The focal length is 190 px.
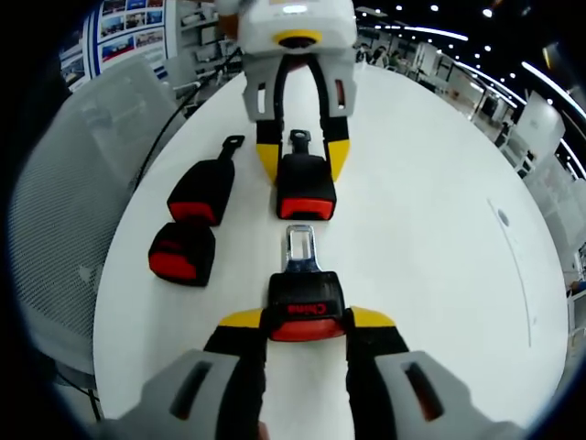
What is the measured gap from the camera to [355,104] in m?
0.374

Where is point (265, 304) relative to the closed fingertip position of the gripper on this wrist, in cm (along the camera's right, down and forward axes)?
(-2.9, -0.2, 0.8)

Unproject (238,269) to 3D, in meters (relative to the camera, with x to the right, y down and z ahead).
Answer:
(-0.048, 0.037, 0.147)

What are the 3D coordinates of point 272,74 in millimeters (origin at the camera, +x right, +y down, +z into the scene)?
(-21, -120, 122)

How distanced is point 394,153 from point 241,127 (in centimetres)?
24.5

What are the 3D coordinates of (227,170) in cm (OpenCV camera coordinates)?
(-7.0, -5.2, 17.6)

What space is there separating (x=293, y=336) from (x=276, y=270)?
58 millimetres

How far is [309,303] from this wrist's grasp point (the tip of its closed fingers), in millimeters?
21

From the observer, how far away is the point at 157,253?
114 mm

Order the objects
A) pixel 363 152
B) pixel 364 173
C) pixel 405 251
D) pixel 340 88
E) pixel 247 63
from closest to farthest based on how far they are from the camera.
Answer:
pixel 247 63 → pixel 340 88 → pixel 405 251 → pixel 364 173 → pixel 363 152

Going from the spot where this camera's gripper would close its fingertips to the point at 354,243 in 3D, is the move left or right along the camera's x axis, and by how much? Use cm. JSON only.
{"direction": "right", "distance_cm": 4.6}

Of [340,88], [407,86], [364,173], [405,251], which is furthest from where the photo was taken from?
[407,86]

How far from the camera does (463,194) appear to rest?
0.762ft

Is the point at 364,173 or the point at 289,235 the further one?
the point at 364,173

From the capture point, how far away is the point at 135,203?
0.176 meters

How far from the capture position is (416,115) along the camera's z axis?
1.344 feet

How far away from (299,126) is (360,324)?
0.933ft

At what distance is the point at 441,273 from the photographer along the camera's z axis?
0.505 feet

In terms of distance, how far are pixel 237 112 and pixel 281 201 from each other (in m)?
0.263

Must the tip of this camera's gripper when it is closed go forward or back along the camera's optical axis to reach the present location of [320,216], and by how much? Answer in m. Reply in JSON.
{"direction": "forward", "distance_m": 0.045}

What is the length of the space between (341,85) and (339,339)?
7.99 inches

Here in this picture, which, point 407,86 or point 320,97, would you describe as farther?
point 407,86

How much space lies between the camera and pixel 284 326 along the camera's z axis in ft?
0.333

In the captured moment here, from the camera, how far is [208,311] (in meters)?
0.125

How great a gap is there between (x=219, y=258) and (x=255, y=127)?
0.216 m

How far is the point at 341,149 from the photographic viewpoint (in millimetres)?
167

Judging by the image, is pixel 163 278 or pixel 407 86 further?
pixel 407 86
